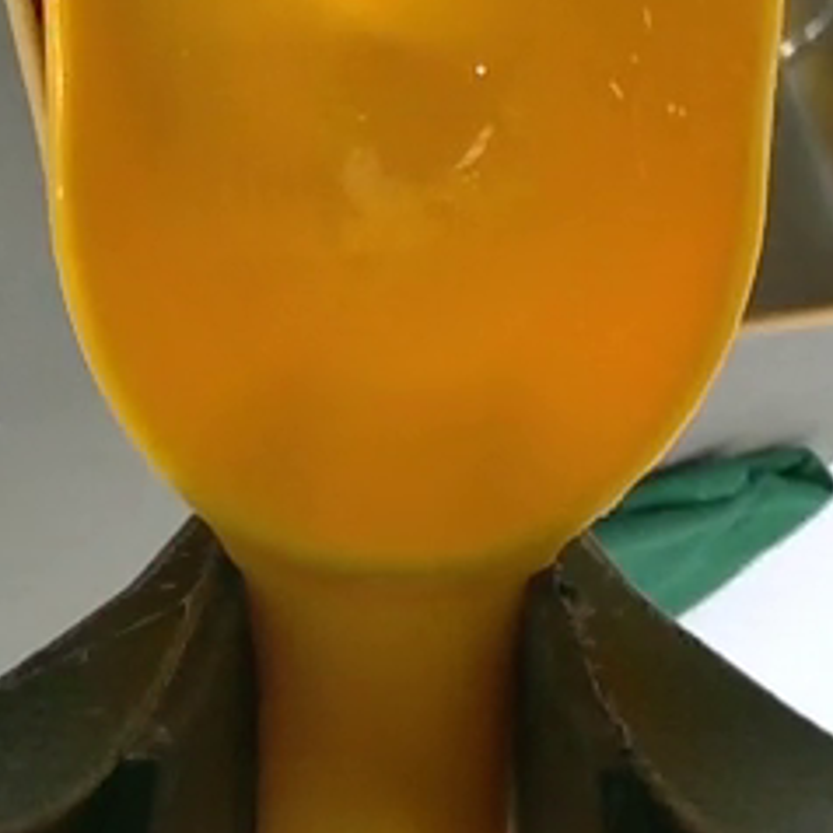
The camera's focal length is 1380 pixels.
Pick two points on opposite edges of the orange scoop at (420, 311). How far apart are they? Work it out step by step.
Physical size ≈ 5.4 cm
Opposite edges: (75, 311), (736, 311)
Size in pixels = 736 - 75 = 661 px
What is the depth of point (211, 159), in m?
0.101
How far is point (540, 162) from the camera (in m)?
0.104
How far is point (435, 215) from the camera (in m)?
0.102
